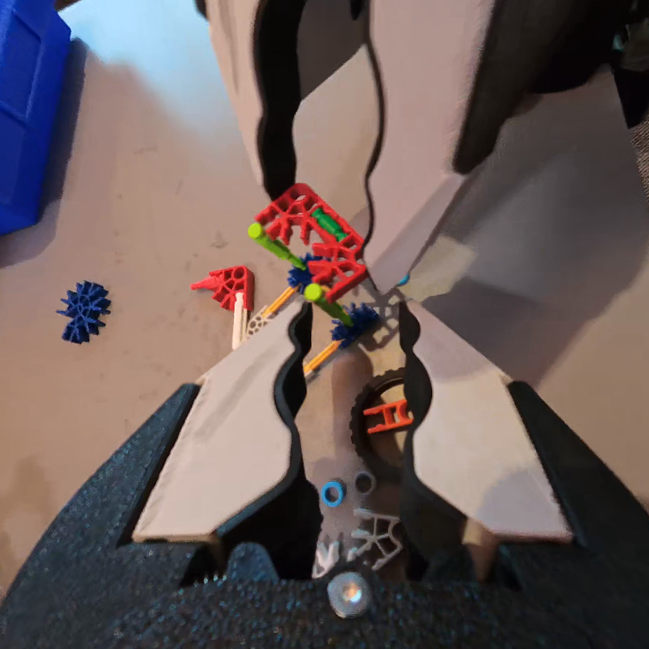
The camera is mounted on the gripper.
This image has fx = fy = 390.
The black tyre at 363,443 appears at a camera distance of 15 cm.
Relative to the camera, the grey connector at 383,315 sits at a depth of 17 cm.
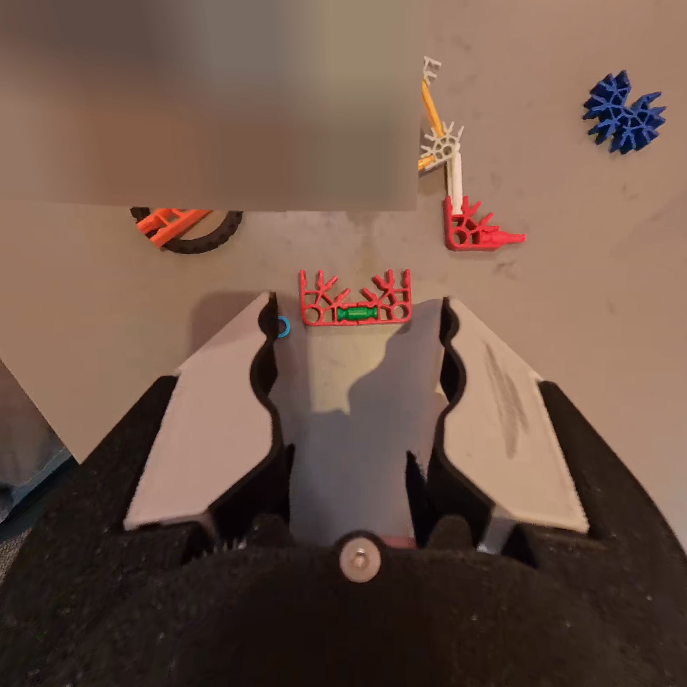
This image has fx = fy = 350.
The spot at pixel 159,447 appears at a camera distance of 8 cm.
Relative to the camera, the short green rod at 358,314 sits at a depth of 15 cm.
